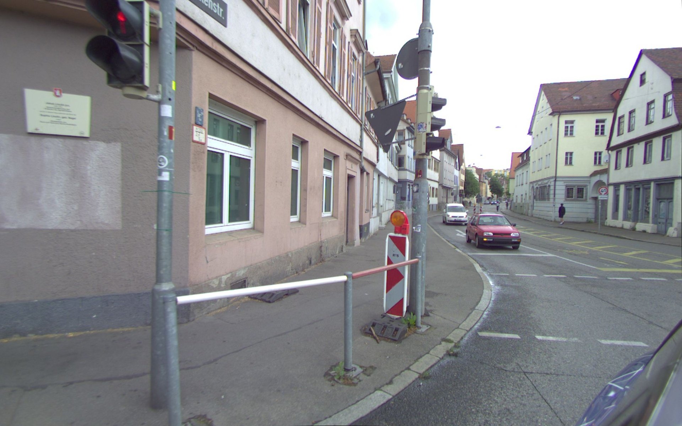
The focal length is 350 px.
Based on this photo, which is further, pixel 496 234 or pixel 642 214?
pixel 642 214

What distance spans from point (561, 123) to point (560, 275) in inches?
1345

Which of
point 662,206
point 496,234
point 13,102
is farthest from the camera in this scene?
point 662,206

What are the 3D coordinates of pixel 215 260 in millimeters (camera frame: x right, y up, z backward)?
(-1609, -665, -4700)

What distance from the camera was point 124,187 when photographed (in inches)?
152

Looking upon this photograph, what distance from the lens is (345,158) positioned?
11473 millimetres

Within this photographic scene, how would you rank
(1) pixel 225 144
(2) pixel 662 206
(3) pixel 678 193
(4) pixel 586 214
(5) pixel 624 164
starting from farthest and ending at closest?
(4) pixel 586 214
(5) pixel 624 164
(2) pixel 662 206
(3) pixel 678 193
(1) pixel 225 144

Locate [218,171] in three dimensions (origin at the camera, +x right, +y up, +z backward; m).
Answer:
(-1.66, 0.50, -4.99)

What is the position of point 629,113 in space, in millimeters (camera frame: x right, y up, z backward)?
(23570, 7390, -28354)

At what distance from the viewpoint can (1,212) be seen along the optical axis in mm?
3413

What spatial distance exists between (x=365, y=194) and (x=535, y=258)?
722cm

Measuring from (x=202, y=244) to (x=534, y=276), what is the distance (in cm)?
764

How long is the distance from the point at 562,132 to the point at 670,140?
43.5ft

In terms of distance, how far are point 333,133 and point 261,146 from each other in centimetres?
409

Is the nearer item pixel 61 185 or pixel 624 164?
pixel 61 185

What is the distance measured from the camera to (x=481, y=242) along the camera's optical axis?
14.6 m

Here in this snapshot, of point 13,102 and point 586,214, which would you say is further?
point 586,214

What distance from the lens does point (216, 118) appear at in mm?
5037

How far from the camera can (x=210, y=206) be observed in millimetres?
5010

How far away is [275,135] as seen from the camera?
249 inches

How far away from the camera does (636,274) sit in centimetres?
850

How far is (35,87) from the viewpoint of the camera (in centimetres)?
350

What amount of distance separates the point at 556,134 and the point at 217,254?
4093 cm
